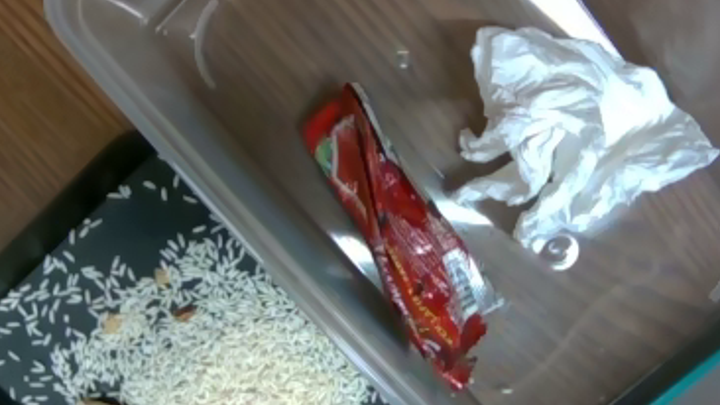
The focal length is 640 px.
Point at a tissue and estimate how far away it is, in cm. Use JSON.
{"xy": [583, 132], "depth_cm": 24.5}
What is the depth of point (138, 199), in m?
0.29
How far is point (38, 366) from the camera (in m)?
0.31
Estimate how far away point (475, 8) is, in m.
0.29
